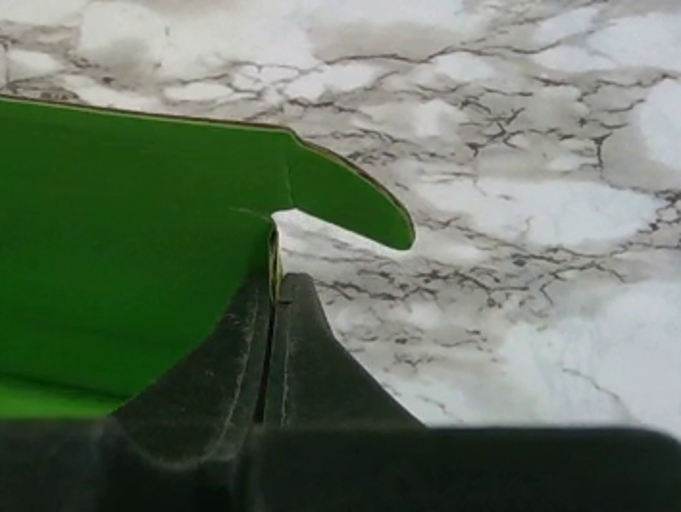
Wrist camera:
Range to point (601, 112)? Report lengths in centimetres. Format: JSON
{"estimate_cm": 26.0}

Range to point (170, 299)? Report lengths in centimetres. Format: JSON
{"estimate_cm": 15.9}

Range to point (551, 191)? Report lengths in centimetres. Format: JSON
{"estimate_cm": 24.6}

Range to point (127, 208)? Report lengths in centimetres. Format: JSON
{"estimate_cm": 13.5}

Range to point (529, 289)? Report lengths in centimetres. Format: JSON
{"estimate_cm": 23.0}

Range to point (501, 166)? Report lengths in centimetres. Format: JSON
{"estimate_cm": 25.1}

